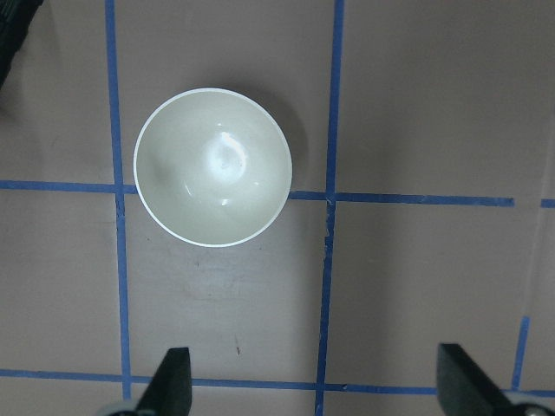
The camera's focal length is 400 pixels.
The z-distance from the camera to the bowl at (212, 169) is 0.450 m.
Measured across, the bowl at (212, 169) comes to 0.150 m.
